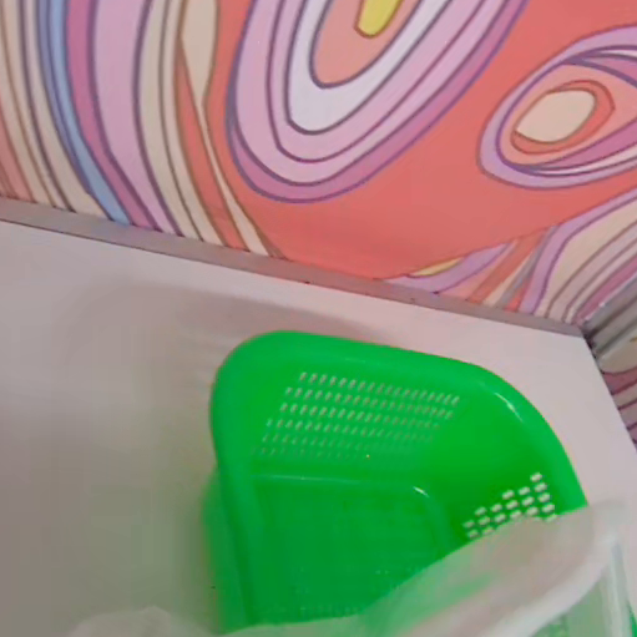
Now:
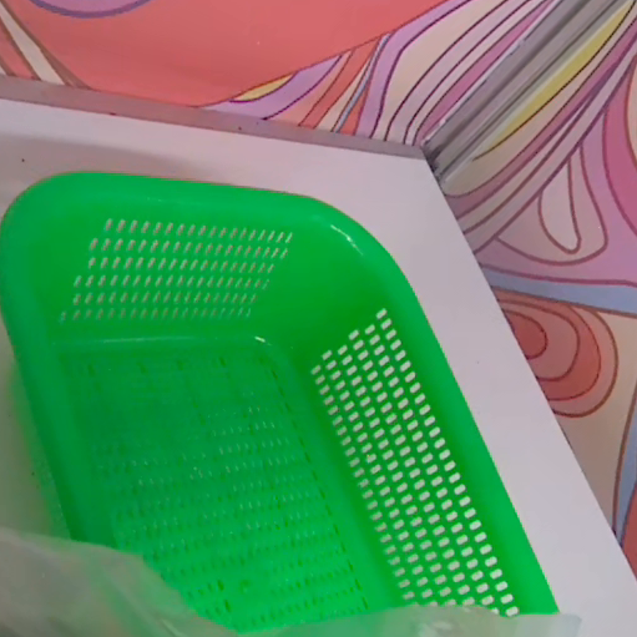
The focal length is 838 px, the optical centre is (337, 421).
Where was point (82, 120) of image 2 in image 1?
[284, 286]
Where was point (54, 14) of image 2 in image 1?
[269, 199]
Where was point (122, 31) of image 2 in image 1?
[323, 215]
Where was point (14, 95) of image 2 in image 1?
[229, 263]
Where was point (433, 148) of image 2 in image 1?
[591, 328]
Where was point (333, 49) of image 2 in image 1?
[504, 236]
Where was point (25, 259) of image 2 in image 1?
[236, 400]
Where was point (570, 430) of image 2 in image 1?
out of view
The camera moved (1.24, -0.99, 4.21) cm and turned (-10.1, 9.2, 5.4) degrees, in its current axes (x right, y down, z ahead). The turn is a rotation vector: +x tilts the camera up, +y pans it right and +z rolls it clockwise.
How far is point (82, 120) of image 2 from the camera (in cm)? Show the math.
In image 1: (284, 286)
Lens distortion: small, but non-square pixels can throw off triangulation
Depth ≈ 56.6 cm
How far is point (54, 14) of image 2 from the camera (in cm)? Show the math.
In image 1: (269, 199)
Lens distortion: small, but non-square pixels can throw off triangulation
Depth ≈ 54.4 cm
